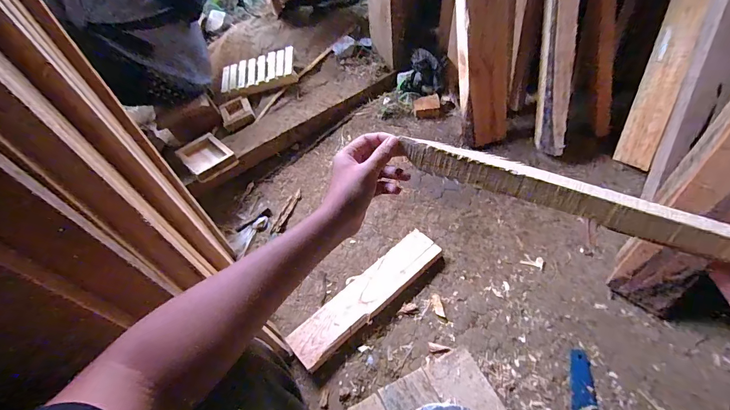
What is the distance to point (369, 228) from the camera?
98.2cm

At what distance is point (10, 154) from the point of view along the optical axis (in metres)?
0.315

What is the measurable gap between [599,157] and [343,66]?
0.898 metres

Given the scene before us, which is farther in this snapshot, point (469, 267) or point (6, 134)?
point (469, 267)

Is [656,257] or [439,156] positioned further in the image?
[656,257]

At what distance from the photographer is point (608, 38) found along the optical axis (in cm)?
97.3

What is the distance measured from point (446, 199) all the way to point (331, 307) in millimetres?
441

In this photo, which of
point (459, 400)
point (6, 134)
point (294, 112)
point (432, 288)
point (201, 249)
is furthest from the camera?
point (294, 112)

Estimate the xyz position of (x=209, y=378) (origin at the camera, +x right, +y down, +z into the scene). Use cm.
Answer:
(-14.0, 15.6, 32.0)

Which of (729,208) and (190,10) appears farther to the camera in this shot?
(190,10)

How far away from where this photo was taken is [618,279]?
0.788 meters

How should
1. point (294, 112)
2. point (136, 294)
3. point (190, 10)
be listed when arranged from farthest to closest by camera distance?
point (294, 112) > point (190, 10) > point (136, 294)

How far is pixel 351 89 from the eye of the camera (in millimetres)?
1291

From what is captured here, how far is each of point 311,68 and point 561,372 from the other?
1179 mm

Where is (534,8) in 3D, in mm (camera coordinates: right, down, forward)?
(512, -592, 1072)

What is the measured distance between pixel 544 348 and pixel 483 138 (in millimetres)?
628

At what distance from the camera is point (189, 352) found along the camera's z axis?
31.2cm

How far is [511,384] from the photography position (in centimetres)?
70.9

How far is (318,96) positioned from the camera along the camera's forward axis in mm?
1265

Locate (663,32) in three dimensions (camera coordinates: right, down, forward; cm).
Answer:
(79.0, -45.6, 94.1)

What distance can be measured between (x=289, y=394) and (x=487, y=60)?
970 millimetres

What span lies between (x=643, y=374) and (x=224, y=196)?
1.088 m

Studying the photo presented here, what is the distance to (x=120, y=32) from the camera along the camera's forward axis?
36.83 inches
